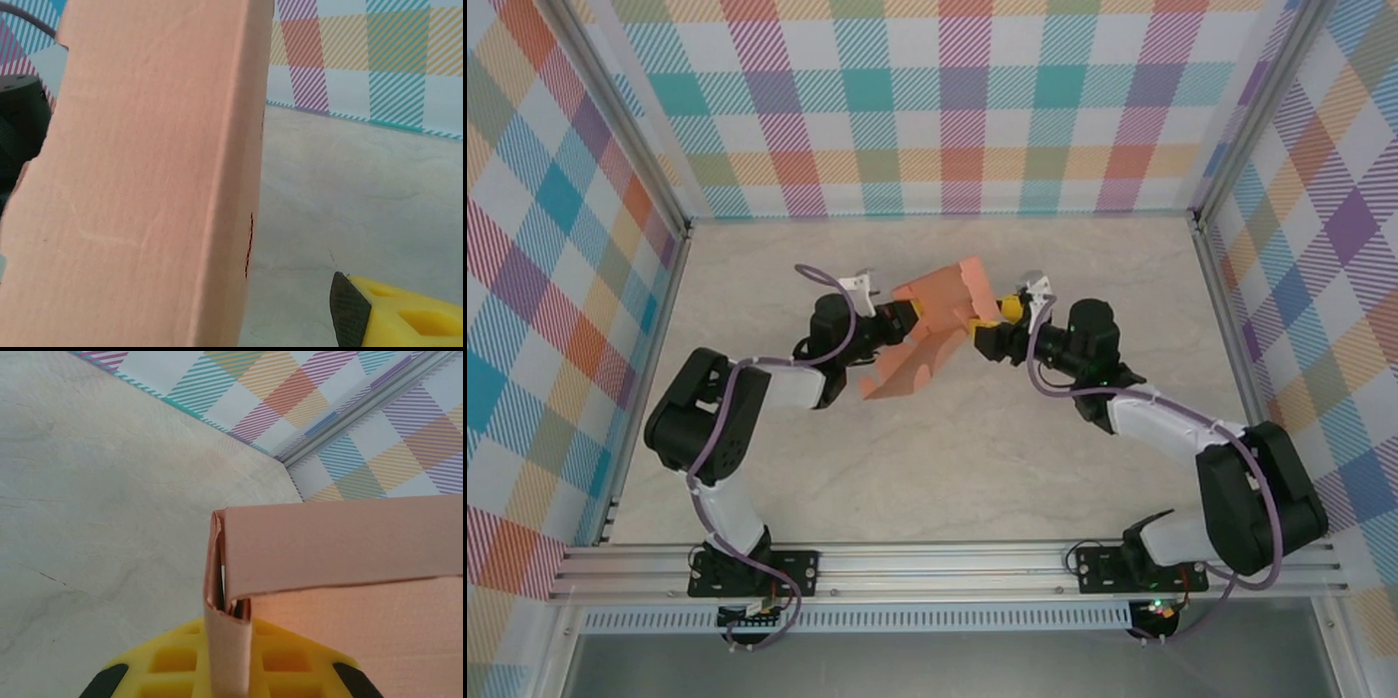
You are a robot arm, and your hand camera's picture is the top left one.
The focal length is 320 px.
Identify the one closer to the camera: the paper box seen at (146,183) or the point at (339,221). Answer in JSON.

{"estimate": "paper box seen at (146,183)"}

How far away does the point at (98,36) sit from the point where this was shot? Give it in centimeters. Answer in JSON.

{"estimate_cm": 6.0}

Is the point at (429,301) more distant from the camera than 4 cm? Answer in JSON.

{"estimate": true}

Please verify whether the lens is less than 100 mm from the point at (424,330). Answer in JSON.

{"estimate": true}

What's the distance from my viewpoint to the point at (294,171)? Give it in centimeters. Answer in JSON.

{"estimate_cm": 48.2}

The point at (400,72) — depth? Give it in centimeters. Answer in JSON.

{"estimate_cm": 46.9}

